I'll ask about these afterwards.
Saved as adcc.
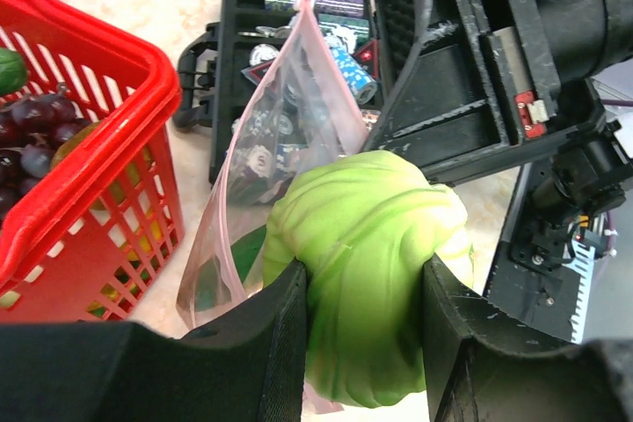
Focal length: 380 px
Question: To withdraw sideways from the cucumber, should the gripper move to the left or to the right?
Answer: right

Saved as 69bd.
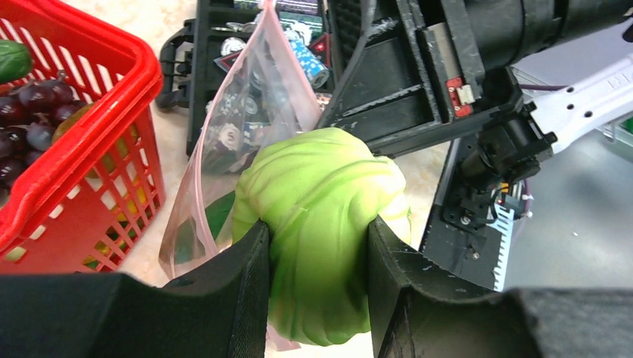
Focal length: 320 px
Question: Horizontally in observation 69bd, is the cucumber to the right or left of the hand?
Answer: left

